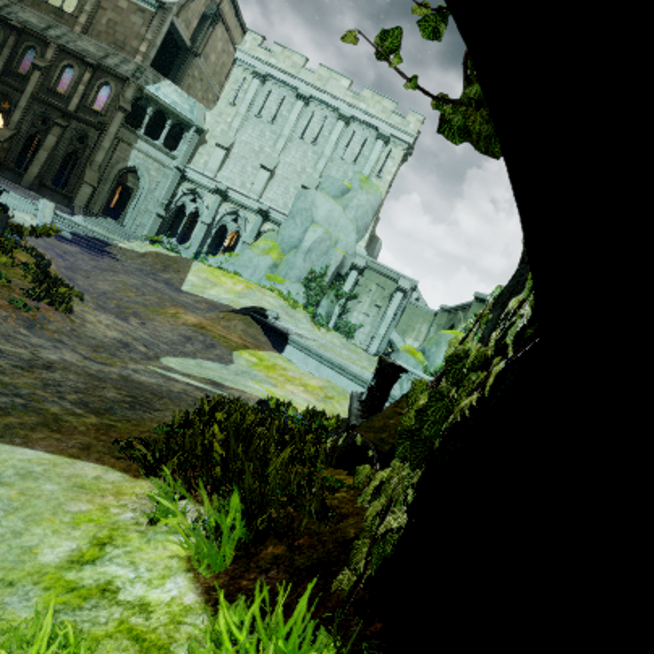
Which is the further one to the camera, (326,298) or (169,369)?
(326,298)

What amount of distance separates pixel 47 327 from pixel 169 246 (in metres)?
28.1

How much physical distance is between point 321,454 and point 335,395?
32.9 ft

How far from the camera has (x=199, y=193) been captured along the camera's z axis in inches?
1483

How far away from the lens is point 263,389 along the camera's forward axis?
516 inches

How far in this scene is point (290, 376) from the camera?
631 inches

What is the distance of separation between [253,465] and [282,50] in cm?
3923

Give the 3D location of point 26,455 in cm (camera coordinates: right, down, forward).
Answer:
(-242, 105, 444)

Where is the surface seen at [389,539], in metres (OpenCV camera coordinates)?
(0.35, 1.18, 2.81)

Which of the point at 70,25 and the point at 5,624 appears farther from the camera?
the point at 70,25

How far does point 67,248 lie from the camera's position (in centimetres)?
2449

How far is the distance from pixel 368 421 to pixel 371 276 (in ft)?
101

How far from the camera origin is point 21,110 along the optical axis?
34.2 m

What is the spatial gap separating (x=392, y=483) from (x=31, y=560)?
2.19 meters

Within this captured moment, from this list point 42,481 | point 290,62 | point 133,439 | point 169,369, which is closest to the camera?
point 42,481

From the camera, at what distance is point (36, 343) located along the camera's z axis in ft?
30.6

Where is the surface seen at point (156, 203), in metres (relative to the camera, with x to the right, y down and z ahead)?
(-11.58, -8.49, 37.12)

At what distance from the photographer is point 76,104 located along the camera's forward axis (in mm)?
34312

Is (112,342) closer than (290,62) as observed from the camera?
Yes

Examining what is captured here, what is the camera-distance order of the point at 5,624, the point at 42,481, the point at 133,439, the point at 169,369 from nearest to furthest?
the point at 5,624 → the point at 42,481 → the point at 133,439 → the point at 169,369

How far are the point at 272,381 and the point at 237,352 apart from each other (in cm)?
213

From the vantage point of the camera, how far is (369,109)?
3711 cm

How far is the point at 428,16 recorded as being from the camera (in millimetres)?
3087
